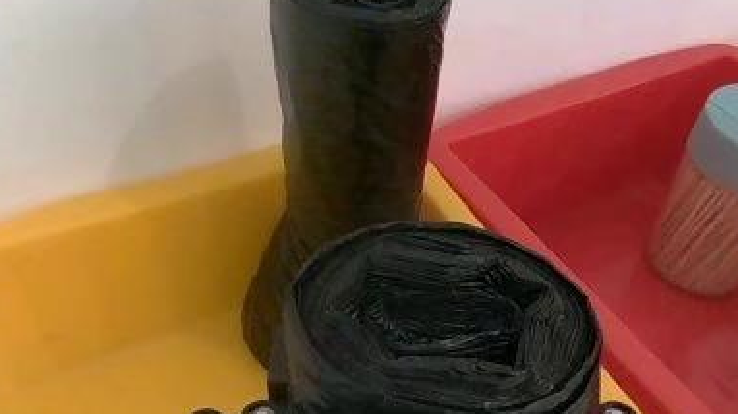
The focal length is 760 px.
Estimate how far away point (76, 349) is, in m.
0.293
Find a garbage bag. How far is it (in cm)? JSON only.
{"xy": [358, 0], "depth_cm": 19.4}
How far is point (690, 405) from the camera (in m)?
0.221
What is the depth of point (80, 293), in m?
0.279
